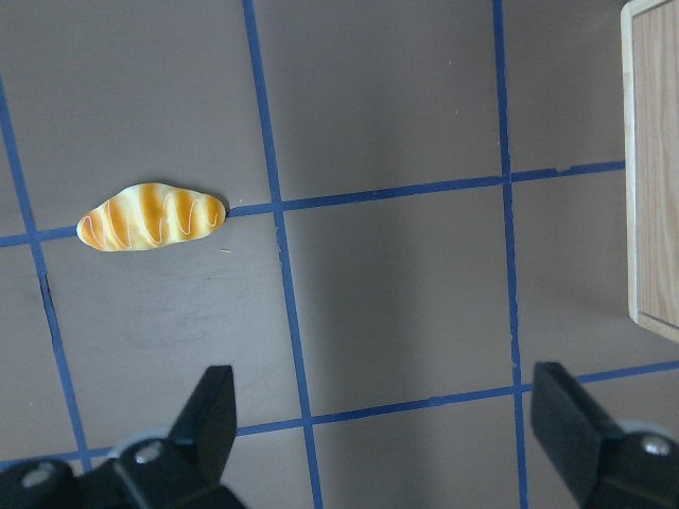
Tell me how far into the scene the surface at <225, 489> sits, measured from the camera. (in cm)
8.0 centimetres
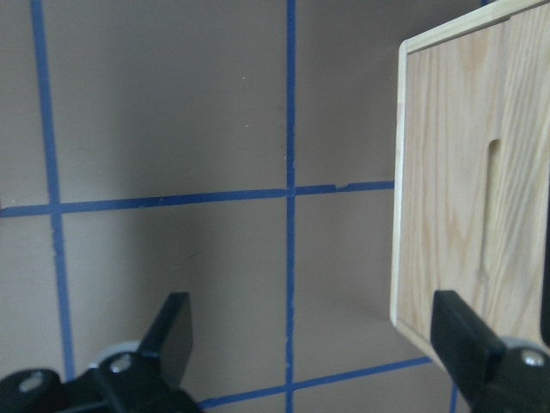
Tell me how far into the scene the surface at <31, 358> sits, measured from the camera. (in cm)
40.1 centimetres
